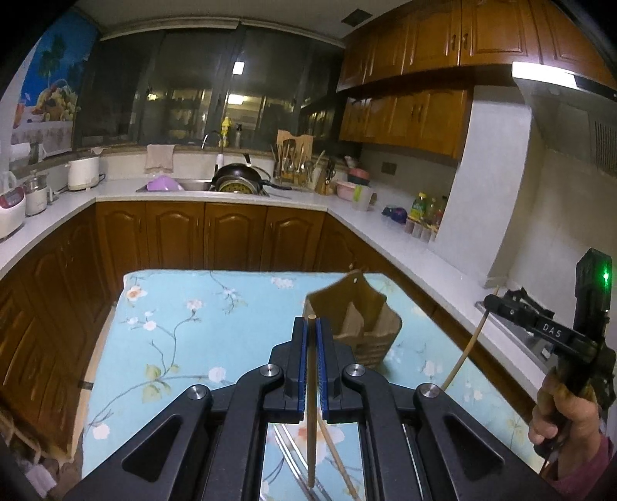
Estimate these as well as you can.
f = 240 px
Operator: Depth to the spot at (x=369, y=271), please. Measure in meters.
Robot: 1.020
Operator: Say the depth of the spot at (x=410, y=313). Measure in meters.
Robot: 0.623
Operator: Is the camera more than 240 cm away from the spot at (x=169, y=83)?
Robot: no
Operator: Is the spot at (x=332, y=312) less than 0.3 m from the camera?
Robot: no
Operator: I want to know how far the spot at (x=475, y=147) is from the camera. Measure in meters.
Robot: 0.769
